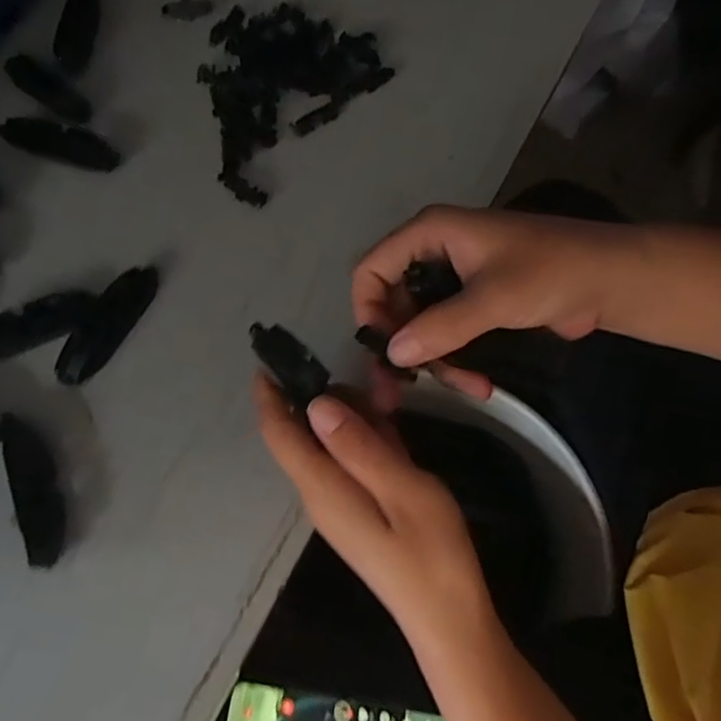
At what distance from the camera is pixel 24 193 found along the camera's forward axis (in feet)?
1.208

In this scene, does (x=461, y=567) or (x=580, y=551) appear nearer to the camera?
(x=461, y=567)

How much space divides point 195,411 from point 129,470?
4.6 cm

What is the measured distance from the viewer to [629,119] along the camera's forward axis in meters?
1.042

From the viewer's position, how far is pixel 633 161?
1090mm

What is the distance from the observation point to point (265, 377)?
269 millimetres

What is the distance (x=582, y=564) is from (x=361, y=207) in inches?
13.12

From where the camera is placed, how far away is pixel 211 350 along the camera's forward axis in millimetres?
333

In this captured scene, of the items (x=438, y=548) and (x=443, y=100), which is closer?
(x=438, y=548)

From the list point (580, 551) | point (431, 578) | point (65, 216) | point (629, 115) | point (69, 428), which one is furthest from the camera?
point (629, 115)

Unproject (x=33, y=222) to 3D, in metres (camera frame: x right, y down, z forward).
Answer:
(-0.203, -0.086, 0.361)

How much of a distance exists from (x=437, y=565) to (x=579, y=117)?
1022 millimetres

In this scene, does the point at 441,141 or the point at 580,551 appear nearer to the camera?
the point at 441,141

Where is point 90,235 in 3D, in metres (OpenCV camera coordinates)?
(-0.165, -0.076, 0.355)

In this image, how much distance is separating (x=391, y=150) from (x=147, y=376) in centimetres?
21.1

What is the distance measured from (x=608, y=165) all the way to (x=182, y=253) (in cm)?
98.2

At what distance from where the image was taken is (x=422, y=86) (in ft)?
1.362

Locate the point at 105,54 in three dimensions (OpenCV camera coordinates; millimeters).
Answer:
(-183, -219, 417)

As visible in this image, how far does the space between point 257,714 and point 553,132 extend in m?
1.037

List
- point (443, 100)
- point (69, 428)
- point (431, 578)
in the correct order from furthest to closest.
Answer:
point (443, 100) → point (69, 428) → point (431, 578)

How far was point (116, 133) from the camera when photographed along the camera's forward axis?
38.4cm

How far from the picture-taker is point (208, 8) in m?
0.433

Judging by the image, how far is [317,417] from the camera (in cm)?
24.4
